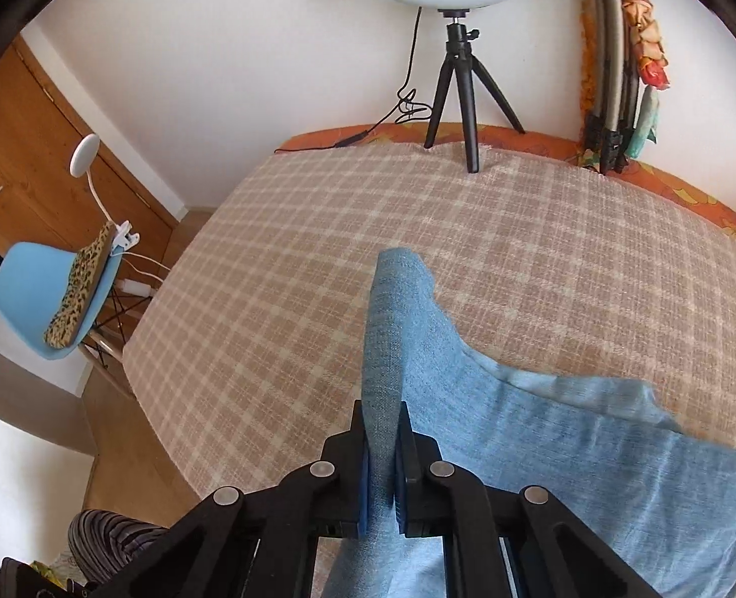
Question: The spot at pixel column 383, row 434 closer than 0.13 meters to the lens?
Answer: yes

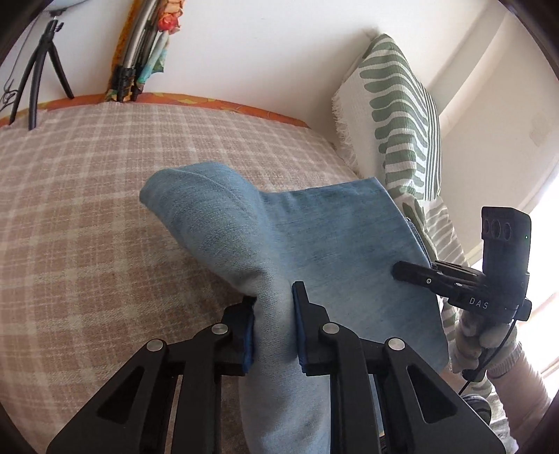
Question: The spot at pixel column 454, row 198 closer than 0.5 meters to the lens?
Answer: no

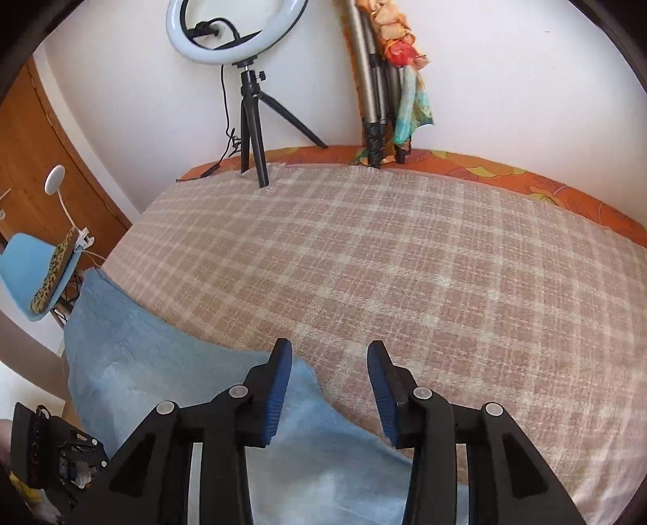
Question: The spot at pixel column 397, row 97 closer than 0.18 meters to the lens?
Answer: no

